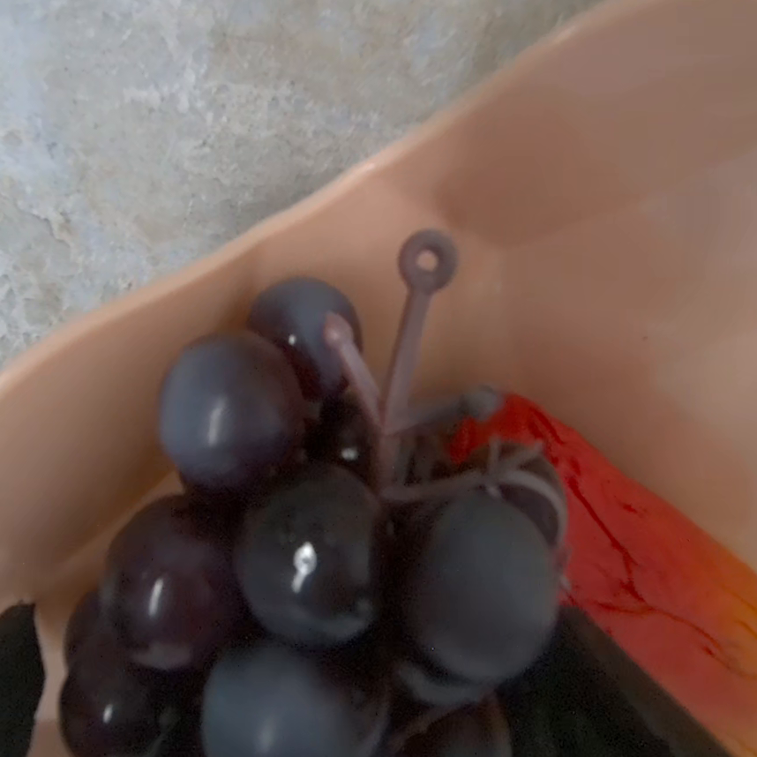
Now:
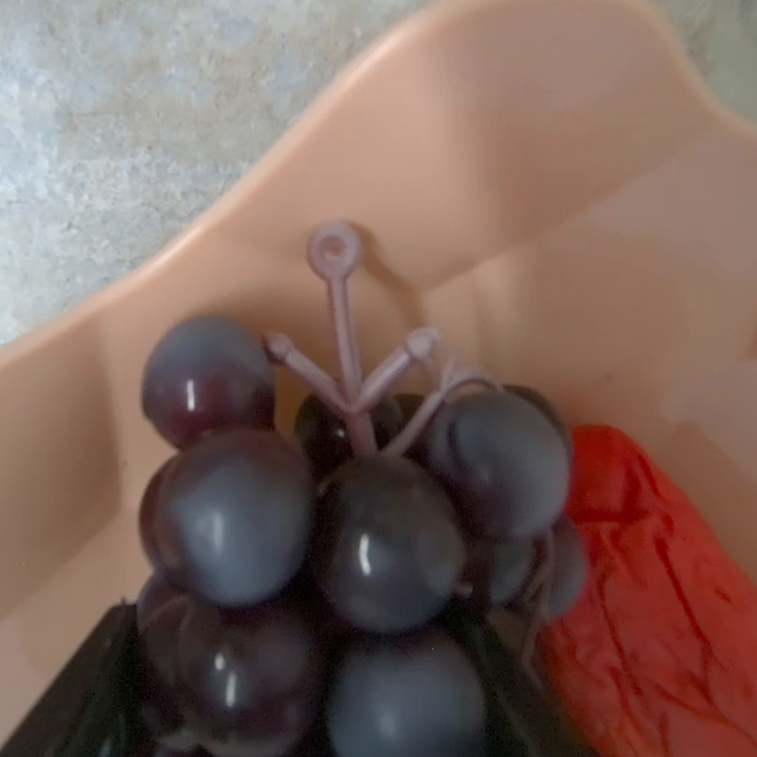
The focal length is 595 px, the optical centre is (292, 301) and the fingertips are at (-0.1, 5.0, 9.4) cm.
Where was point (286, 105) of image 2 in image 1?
[422, 67]
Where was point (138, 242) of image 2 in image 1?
[265, 171]
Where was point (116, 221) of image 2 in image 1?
[247, 147]
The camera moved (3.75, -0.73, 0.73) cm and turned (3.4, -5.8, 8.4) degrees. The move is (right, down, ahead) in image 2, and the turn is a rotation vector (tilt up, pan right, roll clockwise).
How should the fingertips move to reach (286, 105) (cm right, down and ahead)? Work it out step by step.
Same point in image 1: (422, 67)
Lens distortion: small
Without the rotation = (422, 67) rotated by (-3.4, 5.8, -8.4) degrees = (449, 81)
Disparity in x = 449 - 286 = 163 px
Pixels from centre = 449 - 292 = 157 px
Depth = (focal length * move right - pixels from centre * move ahead) / disparity = (595 * 3.75 - 157 * 0.73) / 163 = (2231.25 - 114.61) / 163 = 2116.64 / 163 = 13.0 cm
Right of the camera: about -0.1 cm
Down from the camera: about -4.0 cm
From the fingertips = (right, down, depth) - fingertips = (-0.1, -4.0, 13.0) - (-0.1, 5.0, 9.4) = (0.0, -9.0, 3.6) cm
Between the fingers? no
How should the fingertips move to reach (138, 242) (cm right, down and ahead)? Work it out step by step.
Same point in image 1: (265, 171)
Lens distortion: small
Without the rotation = (265, 171) rotated by (-3.4, 5.8, -8.4) degrees = (309, 208)
Disparity in x = 309 - 138 = 171 px
Pixels from centre = 309 - 292 = 17 px
Depth = (focal length * move right - pixels from centre * move ahead) / disparity = (595 * 3.75 - 17 * 0.73) / 171 = (2231.25 - 12.41) / 171 = 2218.84 / 171 = 13.0 cm
Right of the camera = (x - centre x) * depth / focal length = (138 - 292) * 13.0 / 595 = -3.4 cm
Down from the camera = (y - centre y) * depth / focal length = (242 - 301) * 13.0 / 595 = -1.3 cm
From the fingertips = (right, down, depth) - fingertips = (-3.4, -1.3, 13.0) - (-0.1, 5.0, 9.4) = (-3.3, -6.3, 3.6) cm
Between the fingers? no
